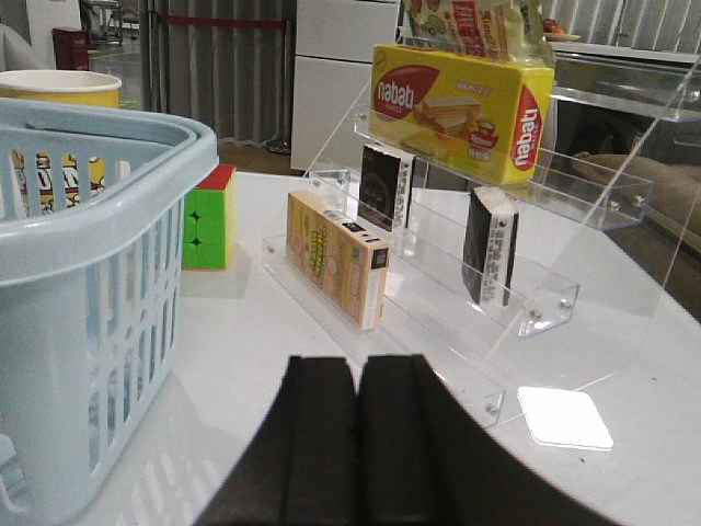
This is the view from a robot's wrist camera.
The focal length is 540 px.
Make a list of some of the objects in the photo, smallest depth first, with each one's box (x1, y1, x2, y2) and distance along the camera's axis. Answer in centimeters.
1. light blue plastic basket: [0, 99, 217, 526]; 27.8 cm
2. black and white box: [462, 186, 518, 306]; 37.1 cm
3. yellow snack bag: [11, 149, 106, 215]; 39.2 cm
4. yellow nabati wafer box: [369, 44, 554, 184]; 44.1 cm
5. orange cardboard box: [286, 191, 389, 330]; 47.7 cm
6. black and white box: [359, 144, 415, 231]; 50.5 cm
7. rubik's cube: [183, 164, 237, 270]; 54.9 cm
8. yellow container: [0, 70, 122, 107]; 55.0 cm

